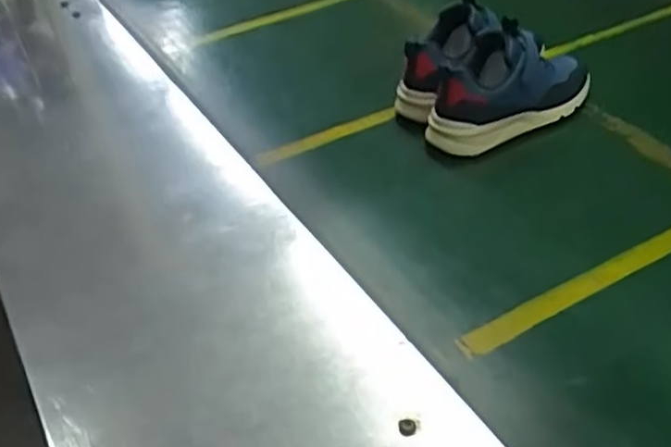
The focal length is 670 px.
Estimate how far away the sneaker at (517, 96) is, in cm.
75.3
